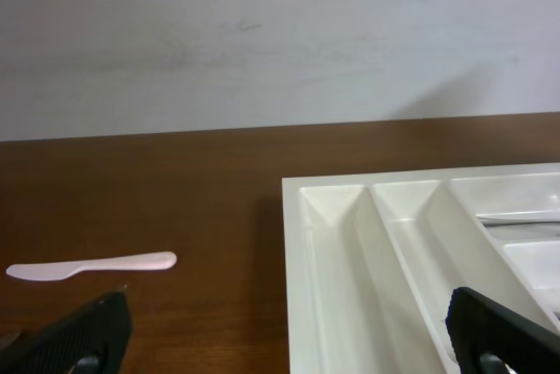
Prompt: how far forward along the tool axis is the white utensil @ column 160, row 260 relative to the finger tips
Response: 0.202 m

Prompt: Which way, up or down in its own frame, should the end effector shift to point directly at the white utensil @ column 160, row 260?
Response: Down

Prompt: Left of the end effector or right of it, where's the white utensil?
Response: Left

